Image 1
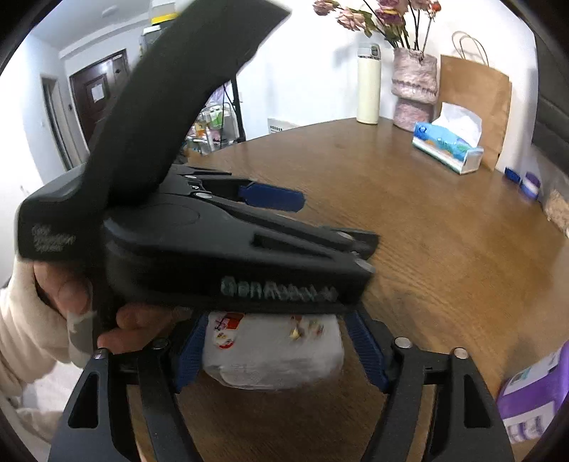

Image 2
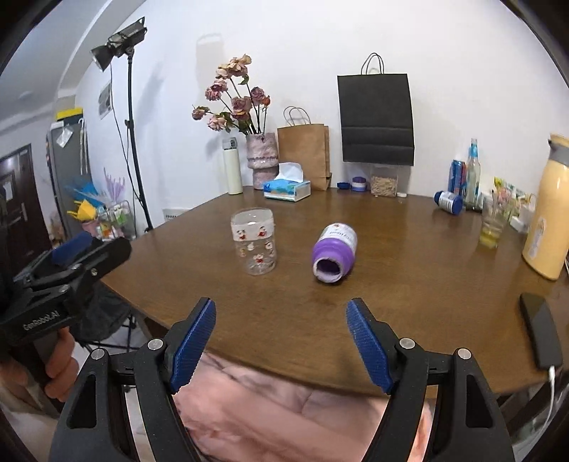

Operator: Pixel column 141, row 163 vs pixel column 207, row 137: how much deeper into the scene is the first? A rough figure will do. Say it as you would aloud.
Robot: thirty centimetres
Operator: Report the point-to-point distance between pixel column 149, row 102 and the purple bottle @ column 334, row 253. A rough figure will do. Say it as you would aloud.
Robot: one hundred fifty-three centimetres
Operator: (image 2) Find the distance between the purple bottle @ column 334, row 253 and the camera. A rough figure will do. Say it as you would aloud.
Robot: twenty-nine centimetres
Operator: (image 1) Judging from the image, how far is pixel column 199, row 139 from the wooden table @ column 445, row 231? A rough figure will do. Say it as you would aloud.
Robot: one hundred ninety-two centimetres
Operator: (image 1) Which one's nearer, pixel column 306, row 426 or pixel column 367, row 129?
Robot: pixel column 306, row 426
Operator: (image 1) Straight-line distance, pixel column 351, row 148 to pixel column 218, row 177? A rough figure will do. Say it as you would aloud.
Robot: thirty centimetres
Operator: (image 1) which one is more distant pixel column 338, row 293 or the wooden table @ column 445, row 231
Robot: the wooden table @ column 445, row 231
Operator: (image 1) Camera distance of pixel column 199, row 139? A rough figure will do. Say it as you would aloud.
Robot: one hundred sixty-five centimetres
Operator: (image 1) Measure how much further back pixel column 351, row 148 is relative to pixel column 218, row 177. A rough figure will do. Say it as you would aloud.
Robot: twenty-one centimetres
